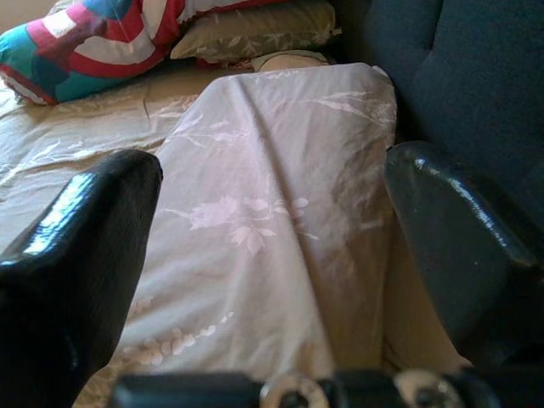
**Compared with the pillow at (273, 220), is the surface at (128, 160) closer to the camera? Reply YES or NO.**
YES

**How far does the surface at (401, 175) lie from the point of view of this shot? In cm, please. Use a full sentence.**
The z-distance from the camera to the surface at (401, 175) is 9.0 cm.

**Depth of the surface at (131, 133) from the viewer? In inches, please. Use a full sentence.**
The distance between the lens and the surface at (131, 133) is 29.9 in.

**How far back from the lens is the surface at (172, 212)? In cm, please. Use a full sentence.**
The surface at (172, 212) has a depth from the camera of 41.8 cm.

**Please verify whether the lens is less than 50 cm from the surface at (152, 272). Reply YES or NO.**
YES

